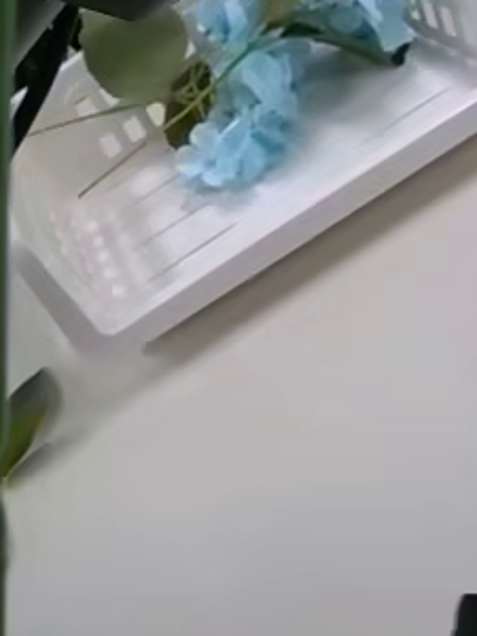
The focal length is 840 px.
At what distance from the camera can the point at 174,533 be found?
0.448 metres

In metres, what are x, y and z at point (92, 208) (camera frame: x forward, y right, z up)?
(0.693, -0.124, 0.092)

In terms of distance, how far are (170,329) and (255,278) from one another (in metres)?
0.066

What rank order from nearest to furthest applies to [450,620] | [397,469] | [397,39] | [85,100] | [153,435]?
1. [450,620]
2. [397,469]
3. [153,435]
4. [397,39]
5. [85,100]

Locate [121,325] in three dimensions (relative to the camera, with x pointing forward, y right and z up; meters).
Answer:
(0.520, -0.073, -0.004)

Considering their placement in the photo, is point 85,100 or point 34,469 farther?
point 85,100

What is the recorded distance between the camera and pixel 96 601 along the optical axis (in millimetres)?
440

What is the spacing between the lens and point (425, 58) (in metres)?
0.631

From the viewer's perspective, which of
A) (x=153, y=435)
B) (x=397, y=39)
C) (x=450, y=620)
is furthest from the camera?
(x=397, y=39)

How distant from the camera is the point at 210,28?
26.11 inches

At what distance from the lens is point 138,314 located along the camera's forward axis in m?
0.519

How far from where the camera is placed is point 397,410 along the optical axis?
17.35 inches

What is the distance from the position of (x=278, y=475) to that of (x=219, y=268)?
0.449 feet

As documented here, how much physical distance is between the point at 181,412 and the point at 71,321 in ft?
0.286

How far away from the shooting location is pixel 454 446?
413 millimetres

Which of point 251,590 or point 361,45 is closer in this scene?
point 251,590

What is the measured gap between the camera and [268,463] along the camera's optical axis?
1.487ft

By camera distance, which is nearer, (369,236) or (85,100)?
(369,236)

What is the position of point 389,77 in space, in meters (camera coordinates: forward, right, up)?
(0.636, 0.115, 0.184)

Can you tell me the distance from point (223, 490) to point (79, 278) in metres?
0.199

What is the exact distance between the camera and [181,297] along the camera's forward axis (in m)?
0.522

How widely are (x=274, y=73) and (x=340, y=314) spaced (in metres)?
0.211

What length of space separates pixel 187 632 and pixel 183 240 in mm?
288
